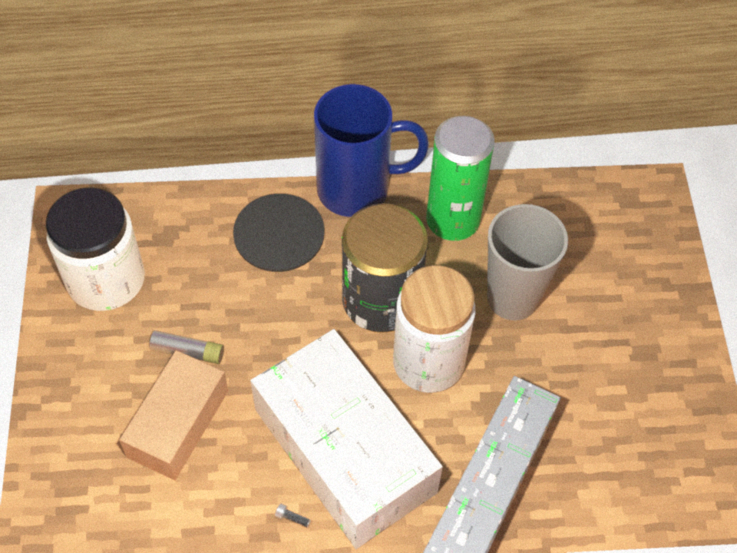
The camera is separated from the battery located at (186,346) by 41.1 inches.
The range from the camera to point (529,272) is 38.9 inches.
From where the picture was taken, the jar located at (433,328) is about 37.0 inches away.
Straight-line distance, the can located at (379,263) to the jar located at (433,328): 3.2 inches.
